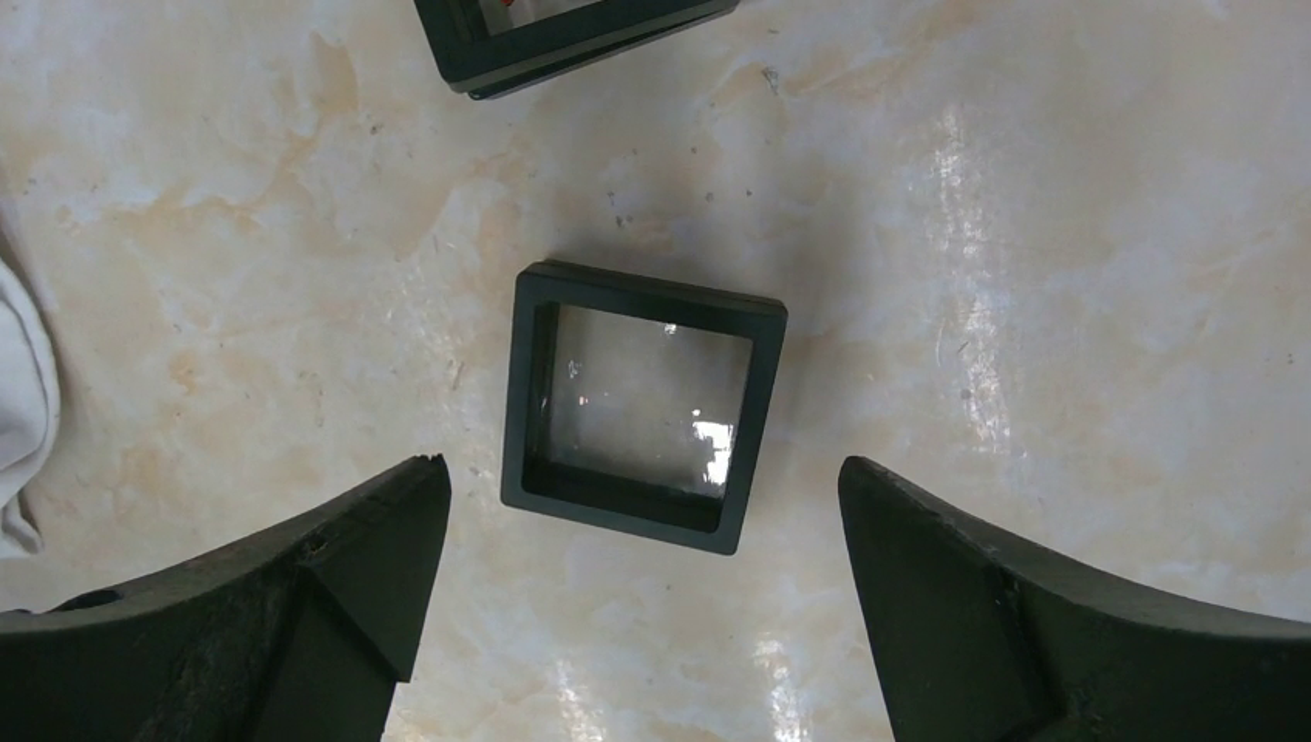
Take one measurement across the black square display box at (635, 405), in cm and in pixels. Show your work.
True size ~ 6.9 cm
Edge pixels: (509, 383), (763, 429)
Size in the image = sqrt((763 - 509)**2 + (429 - 383)**2) = 258 px
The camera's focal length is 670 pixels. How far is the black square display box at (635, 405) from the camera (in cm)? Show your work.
Depth = focal length * true size / size in the image = 670 * 6.9 / 258 = 17.9 cm
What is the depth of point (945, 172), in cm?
16.3
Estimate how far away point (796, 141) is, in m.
0.167
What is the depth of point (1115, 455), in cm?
17.8
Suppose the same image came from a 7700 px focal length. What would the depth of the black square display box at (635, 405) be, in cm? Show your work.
Depth = focal length * true size / size in the image = 7700 * 6.9 / 258 = 205.9 cm
